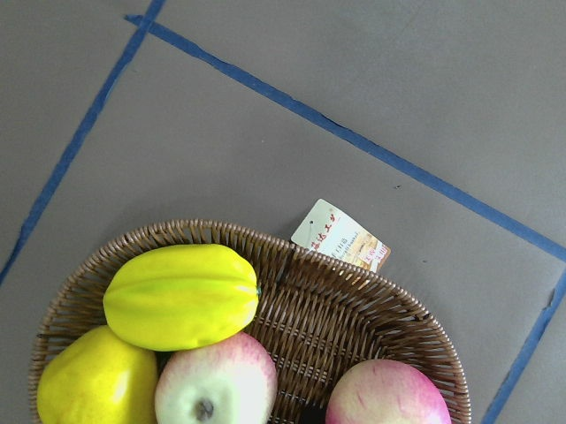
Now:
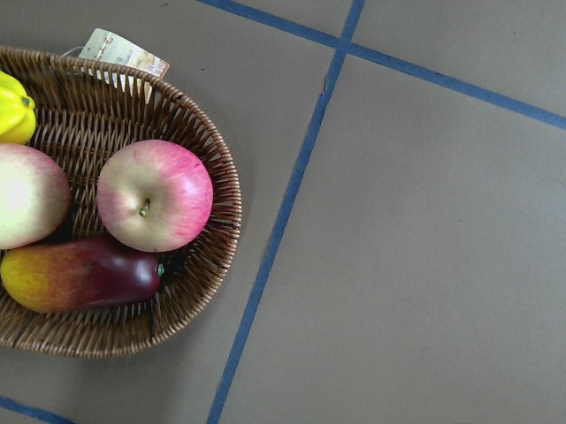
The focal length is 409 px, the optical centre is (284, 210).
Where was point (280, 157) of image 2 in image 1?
[490, 368]
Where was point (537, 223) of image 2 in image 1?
out of view
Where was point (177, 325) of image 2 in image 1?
out of view
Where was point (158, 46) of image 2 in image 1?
[383, 229]
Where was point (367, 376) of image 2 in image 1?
out of view
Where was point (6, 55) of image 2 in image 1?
[248, 238]
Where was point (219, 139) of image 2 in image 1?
[460, 367]
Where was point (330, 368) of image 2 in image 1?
out of view
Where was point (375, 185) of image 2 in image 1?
out of view
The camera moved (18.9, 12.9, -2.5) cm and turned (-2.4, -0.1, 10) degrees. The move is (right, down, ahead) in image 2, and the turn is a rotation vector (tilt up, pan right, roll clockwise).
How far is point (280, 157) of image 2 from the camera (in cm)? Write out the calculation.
Same point in image 1: (490, 368)
Lens distortion: small
Without the rotation = (490, 368) rotated by (2.4, 0.1, -10) degrees = (511, 311)
Disparity in x = 511 − 280 = 231 px
Pixels from centre = 511 − 284 = 227 px
Depth = (focal length × move right − pixels from centre × move ahead) ÷ disparity = (409 × 18.9 − 227 × (-2.5)) ÷ 231 = (7730.1 − (-567.5)) ÷ 231 = 8297.6 ÷ 231 = 35.9 cm
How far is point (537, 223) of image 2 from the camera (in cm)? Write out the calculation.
Same point in image 1: out of view, so can't triangulate
Depth ≈ 36.1 cm
